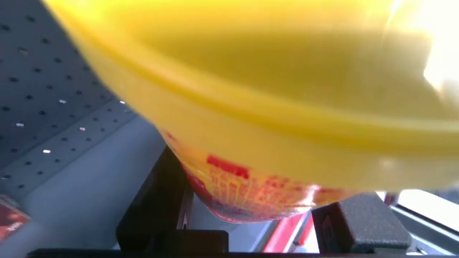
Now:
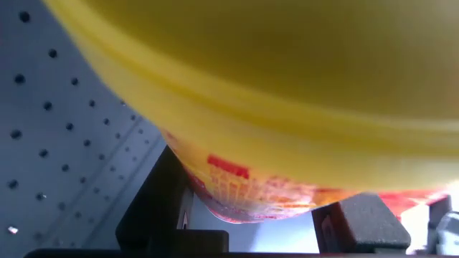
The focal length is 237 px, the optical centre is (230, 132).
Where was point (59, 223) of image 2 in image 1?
[84, 118]
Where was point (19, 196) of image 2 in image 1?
[70, 87]
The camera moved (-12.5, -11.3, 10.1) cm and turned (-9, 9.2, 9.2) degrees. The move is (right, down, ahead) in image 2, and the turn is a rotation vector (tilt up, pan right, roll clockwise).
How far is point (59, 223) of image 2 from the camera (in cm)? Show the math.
Match in image 1: (84, 118)
Lens distortion: small
With the camera's turn undone = (84, 118) rotated by (9, -9.2, -9.2) degrees = (19, 106)
Shift in y = 106 − 223 = -117 px
Pixels from centre = 106 − 132 = -26 px
Depth = (focal length × move down − pixels from centre × move ahead) / shift = (237 × (-11.3) − (-26) × 10.1) / (-117) = (-2678.1 − (-262.6)) / (-117) = -2415.5 / (-117) = 20.6 cm
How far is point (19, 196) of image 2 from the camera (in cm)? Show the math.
Match in image 1: (70, 87)
Lens distortion: small
With the camera's turn undone = (70, 87) rotated by (9, -9.2, -9.2) degrees = (-10, 73)
Shift in y = 73 − 196 = -123 px
Pixels from centre = 73 − 132 = -59 px
Depth = (focal length × move down − pixels from centre × move ahead) / shift = (237 × (-11.3) − (-59) × 10.1) / (-123) = (-2678.1 − (-595.9)) / (-123) = -2082.2 / (-123) = 16.9 cm
